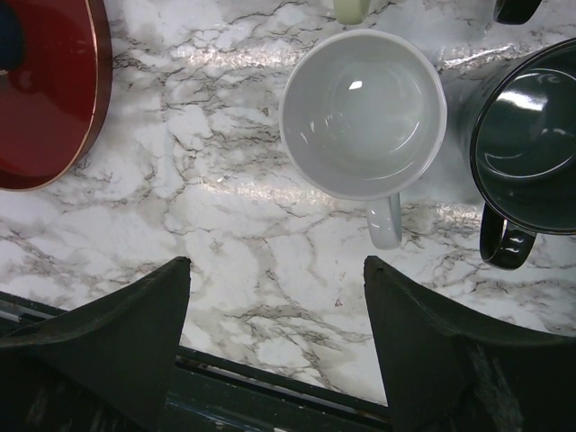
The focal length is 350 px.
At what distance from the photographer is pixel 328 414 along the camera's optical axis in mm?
381

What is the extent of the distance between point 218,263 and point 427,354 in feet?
0.976

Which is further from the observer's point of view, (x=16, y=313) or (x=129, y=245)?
(x=16, y=313)

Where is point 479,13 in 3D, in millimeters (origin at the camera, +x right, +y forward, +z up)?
(122, 225, 131)

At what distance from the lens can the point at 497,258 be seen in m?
0.199

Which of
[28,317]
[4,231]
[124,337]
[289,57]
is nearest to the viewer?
[124,337]

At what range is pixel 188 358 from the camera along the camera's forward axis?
421 millimetres

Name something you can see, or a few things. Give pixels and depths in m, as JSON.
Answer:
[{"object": "white mug", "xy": [362, 113], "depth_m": 0.267}, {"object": "dark green mug", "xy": [531, 135], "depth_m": 0.233}]

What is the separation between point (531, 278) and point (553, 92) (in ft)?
0.451

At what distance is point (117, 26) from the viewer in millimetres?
302

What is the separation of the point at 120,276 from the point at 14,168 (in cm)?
16.8

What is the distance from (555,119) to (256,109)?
0.211 metres

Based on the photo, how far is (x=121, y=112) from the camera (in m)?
0.331

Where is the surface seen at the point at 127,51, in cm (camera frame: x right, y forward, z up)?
(-14.3, 30.8, 14.6)

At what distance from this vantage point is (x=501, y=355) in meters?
0.051

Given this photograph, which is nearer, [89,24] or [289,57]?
[289,57]

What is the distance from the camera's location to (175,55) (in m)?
0.296

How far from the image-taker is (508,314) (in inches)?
11.26
